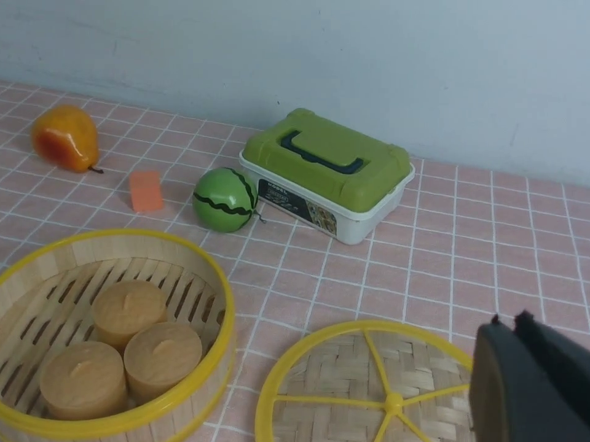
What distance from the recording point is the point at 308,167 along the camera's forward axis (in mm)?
645

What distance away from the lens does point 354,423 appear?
0.45 metres

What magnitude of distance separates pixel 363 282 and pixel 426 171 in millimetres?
248

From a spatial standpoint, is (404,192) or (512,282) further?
(404,192)

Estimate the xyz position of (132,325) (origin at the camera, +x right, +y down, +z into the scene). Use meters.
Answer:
(-0.138, 0.089, 0.473)

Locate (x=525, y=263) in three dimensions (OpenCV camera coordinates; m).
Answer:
(0.266, 0.049, 0.647)

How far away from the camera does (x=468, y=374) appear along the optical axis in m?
0.50

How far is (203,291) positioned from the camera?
561 millimetres

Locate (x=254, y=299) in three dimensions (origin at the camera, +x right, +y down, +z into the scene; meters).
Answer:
(-0.043, 0.083, 0.590)

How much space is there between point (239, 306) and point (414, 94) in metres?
0.41

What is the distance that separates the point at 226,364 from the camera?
487 mm

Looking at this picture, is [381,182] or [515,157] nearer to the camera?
[381,182]

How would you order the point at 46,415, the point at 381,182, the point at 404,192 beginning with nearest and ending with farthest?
the point at 46,415, the point at 381,182, the point at 404,192

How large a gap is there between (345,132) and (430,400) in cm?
35.4

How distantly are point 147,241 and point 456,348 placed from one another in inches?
12.84

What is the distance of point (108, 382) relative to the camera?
42.6 centimetres

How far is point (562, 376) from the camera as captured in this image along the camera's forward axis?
0.09 meters

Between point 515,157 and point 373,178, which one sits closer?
point 373,178

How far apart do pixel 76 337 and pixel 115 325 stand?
55mm

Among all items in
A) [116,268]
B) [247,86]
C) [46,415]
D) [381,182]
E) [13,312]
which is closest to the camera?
[46,415]

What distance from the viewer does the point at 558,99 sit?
2.447ft

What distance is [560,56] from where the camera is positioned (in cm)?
71.2
